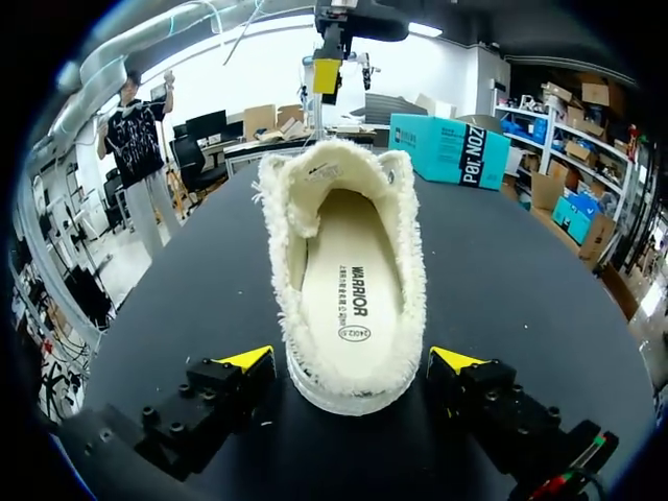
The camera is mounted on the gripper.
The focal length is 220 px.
Report the depth value at the spot at pixel column 478, row 212.
Answer:
32.3 cm
Give me the depth of the spot at pixel column 338, row 313.
Answer:
9.9 cm
Depth reading at the spot at pixel column 504, row 312?
Answer:
15.7 cm
If I drew a straight line from the spot at pixel column 498, row 321 to the spot at pixel column 195, row 186, how long would it be?
Answer:
259.7 cm
